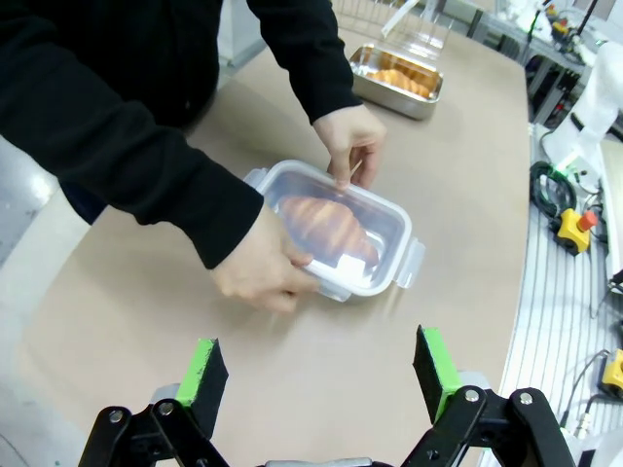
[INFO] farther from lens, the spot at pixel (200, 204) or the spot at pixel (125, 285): the spot at pixel (125, 285)
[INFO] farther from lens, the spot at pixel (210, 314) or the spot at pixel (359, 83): the spot at pixel (359, 83)
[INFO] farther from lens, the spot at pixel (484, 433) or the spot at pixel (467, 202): the spot at pixel (467, 202)
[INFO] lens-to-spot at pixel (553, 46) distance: 1.37 m
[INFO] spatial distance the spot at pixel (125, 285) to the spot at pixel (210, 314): 0.12 m
